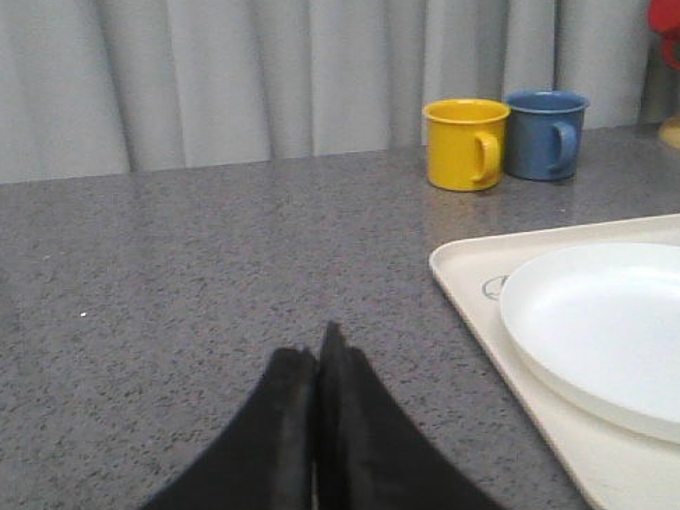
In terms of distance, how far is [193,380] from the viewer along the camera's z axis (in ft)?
1.279

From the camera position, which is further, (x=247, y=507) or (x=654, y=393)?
(x=654, y=393)

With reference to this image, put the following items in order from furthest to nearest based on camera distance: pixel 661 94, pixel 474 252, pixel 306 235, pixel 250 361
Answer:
1. pixel 661 94
2. pixel 306 235
3. pixel 474 252
4. pixel 250 361

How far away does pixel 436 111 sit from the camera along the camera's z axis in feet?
2.157

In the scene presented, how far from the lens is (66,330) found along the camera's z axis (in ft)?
1.452

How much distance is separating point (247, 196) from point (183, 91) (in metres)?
0.134

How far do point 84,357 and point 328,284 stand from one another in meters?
0.168

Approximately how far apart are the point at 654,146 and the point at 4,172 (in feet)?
2.202

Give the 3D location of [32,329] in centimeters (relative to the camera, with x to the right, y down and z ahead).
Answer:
(-20.1, 4.8, 44.6)

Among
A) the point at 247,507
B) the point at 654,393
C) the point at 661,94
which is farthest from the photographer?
the point at 661,94

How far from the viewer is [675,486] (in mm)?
310

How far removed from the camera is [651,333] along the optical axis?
41.6 centimetres

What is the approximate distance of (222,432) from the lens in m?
0.089

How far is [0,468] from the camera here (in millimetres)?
332

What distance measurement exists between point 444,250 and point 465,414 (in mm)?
168

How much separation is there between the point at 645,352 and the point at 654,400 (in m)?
0.044

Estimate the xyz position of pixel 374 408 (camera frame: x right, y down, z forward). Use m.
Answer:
(0.005, 0.021, 0.096)

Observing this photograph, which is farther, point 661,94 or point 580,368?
point 661,94

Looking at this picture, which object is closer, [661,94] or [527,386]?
[527,386]

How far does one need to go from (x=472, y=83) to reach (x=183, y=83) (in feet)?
1.003

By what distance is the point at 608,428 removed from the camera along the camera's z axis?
0.345m

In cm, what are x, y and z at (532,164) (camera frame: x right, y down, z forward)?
(18.0, -8.5, 64.7)

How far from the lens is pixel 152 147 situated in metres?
0.717
